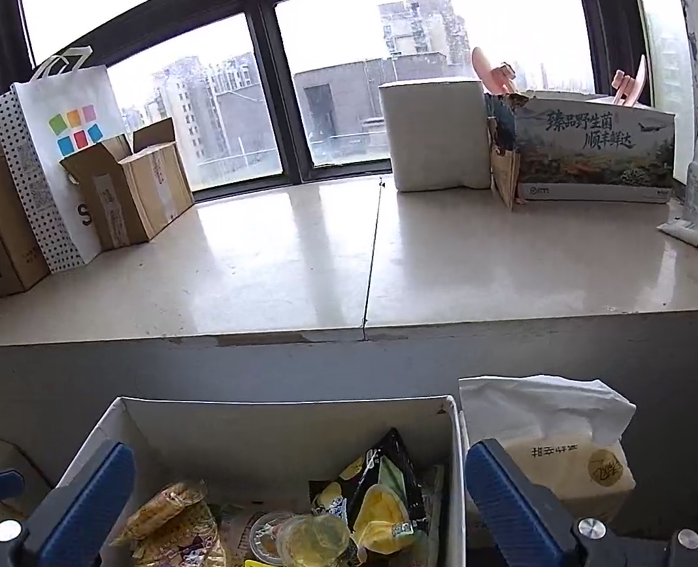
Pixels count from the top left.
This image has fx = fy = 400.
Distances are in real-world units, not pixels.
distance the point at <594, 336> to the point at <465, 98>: 41.5 cm.
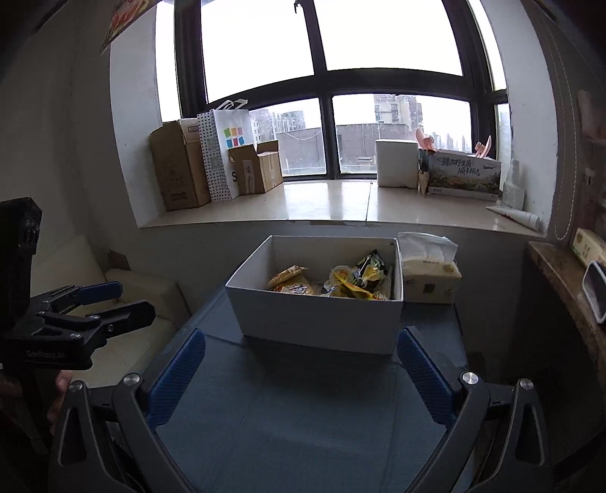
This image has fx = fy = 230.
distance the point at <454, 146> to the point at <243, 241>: 99.9 cm.
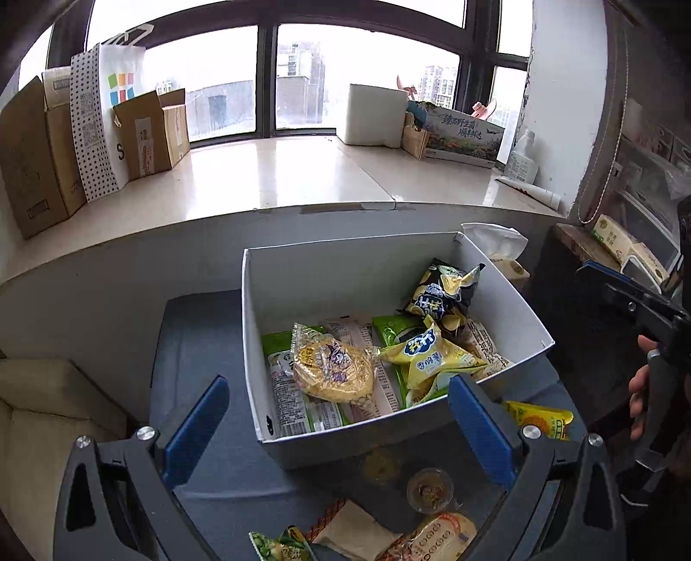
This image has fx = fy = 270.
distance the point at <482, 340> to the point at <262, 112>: 82.7 cm.
